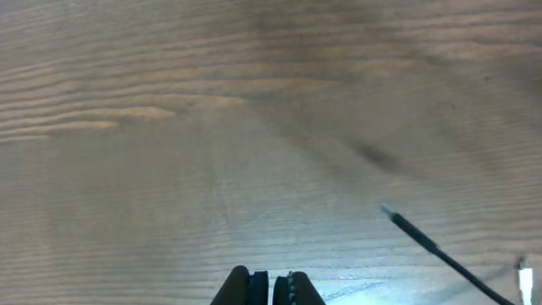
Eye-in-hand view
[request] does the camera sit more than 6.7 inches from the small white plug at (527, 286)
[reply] Yes.
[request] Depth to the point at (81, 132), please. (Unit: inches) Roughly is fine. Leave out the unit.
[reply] 14
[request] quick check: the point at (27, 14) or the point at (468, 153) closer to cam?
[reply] point at (468, 153)
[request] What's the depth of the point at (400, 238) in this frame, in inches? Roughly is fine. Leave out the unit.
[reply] 12
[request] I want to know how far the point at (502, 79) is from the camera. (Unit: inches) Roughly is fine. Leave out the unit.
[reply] 12
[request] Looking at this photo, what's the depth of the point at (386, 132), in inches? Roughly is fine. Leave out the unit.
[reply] 13
